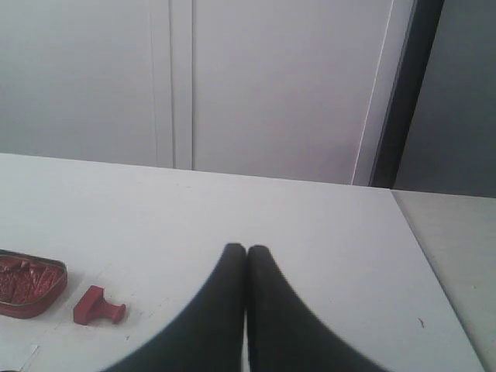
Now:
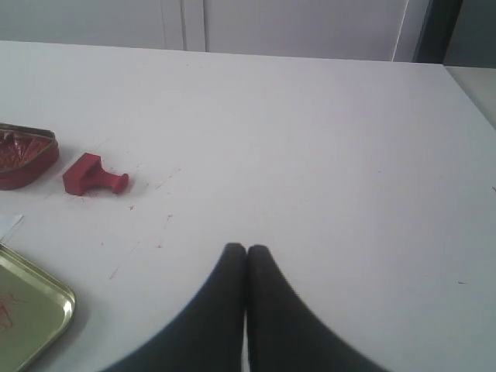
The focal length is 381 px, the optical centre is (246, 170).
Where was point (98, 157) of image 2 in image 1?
[102, 290]
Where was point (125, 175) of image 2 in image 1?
[123, 306]
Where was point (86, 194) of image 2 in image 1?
[90, 324]
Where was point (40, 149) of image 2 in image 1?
[53, 279]
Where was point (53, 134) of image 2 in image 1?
[64, 265]
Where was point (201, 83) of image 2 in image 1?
[189, 205]
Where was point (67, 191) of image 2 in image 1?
[74, 321]
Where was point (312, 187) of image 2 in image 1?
hidden
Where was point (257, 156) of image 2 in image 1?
hidden
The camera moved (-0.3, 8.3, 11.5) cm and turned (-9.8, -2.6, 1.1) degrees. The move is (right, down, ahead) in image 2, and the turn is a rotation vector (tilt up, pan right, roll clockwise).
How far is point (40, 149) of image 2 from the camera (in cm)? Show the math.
Same point in image 1: (53, 279)
Lens distortion: small
Corrected for the turn = (53, 279) rotated by (9.8, 2.6, -1.1) degrees = (82, 213)
Parallax in y = 213 - 149 = 64 px
Pixels from centre = 213 - 170 = 43 px
Depth = (focal length * move down - pixels from centre * move ahead) / parallax = (381 * 8.3 - 43 * 11.5) / 64 = (3162.3 - 494.5) / 64 = 2667.8 / 64 = 41.7 cm
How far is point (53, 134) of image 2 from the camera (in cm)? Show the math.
Same point in image 1: (64, 265)
Lens distortion: small
Corrected for the turn = (64, 265) rotated by (9.8, 2.6, -1.1) degrees = (91, 200)
Parallax in y = 200 - 134 = 66 px
Pixels from centre = 200 - 170 = 30 px
Depth = (focal length * move down - pixels from centre * move ahead) / parallax = (381 * 8.3 - 30 * 11.5) / 66 = (3162.3 - 345) / 66 = 2817.3 / 66 = 42.7 cm
